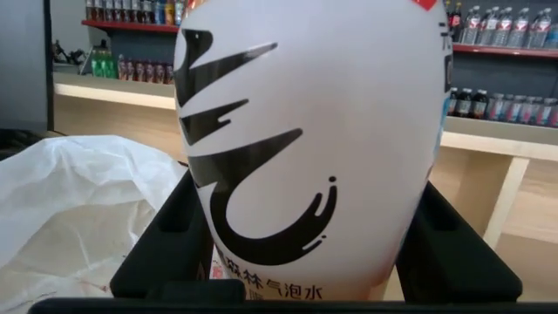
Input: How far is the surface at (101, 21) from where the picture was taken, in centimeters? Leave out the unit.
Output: 171.4
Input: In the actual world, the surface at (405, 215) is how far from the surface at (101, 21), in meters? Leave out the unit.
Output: 2.137
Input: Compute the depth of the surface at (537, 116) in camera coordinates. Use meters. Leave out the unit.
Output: 1.406
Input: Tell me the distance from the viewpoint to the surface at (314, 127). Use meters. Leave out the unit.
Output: 0.059
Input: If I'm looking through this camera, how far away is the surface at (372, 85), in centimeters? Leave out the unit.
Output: 5.7
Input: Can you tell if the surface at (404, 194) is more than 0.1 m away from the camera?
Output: Nope
